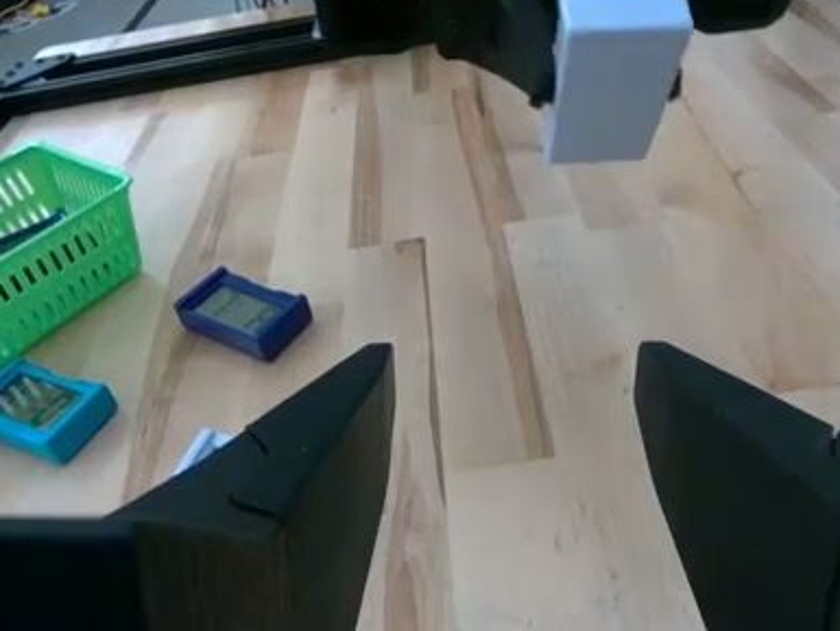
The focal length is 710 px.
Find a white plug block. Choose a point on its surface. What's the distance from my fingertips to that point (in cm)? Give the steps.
Where the fingertips would meet: pixel (521, 368), depth ≈ 11.0 cm
White plug block: pixel (627, 22), depth ≈ 17.6 cm
Ahead = object depth - fingertip depth = 17.6 - 11.0 = 6.6 cm
Right of the fingertips ≈ 3.3 cm
Down from the fingertips ≈ -7.4 cm
Straight-line distance = sqrt(ahead^2 + right^2 + down^2) = sqrt(6.6^2 + 3.3^2 + (-7.4)^2) = 10.5 cm
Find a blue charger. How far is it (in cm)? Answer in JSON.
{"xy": [40, 411], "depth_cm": 31.4}
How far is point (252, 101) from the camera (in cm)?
57.6
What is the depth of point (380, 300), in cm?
35.9
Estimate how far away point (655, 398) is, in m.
0.098
